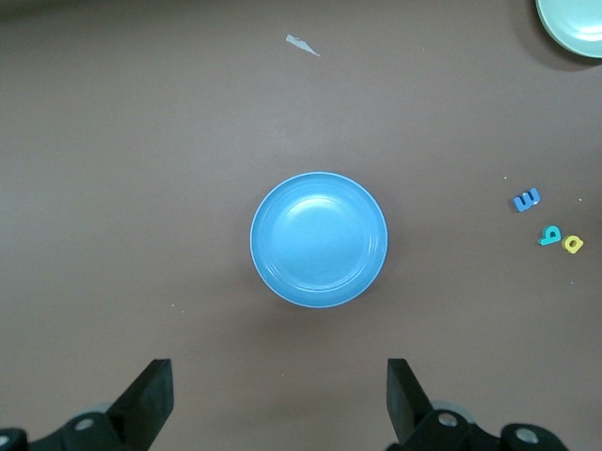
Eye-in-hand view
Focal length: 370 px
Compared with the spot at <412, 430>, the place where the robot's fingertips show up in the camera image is higher.
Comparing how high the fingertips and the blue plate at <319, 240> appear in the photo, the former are lower.
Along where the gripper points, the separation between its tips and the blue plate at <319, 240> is 38.2 centimeters.
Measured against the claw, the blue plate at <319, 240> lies right.
